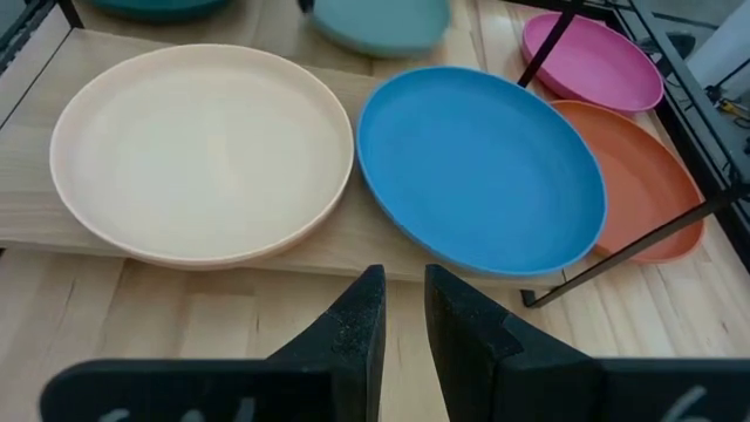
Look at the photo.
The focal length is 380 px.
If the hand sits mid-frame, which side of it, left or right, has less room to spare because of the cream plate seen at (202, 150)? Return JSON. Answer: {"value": "left"}
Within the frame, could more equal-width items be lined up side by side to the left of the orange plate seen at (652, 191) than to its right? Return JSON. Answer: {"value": "yes"}
